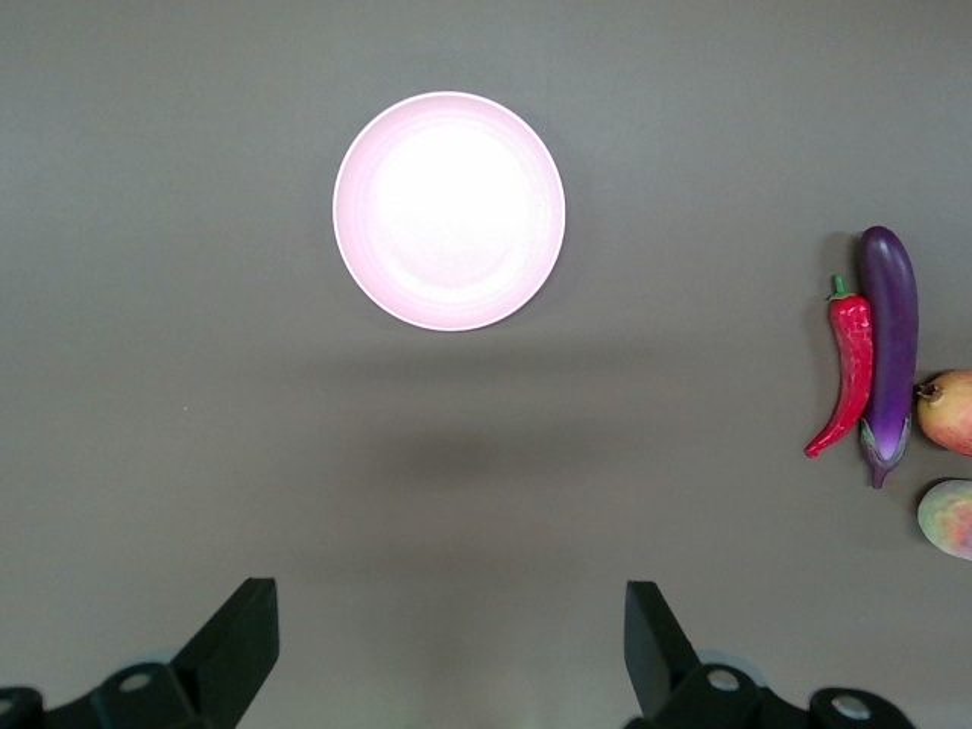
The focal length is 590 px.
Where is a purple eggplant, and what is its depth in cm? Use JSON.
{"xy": [886, 265], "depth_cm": 50.1}
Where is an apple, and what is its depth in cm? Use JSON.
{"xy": [946, 395], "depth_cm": 51.8}
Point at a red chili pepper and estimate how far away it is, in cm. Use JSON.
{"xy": [848, 307], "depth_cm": 51.8}
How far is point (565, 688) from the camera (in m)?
0.63
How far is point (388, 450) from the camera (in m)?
0.57
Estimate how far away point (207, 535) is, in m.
0.59
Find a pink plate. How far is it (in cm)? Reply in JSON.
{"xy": [447, 190], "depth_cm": 50.7}
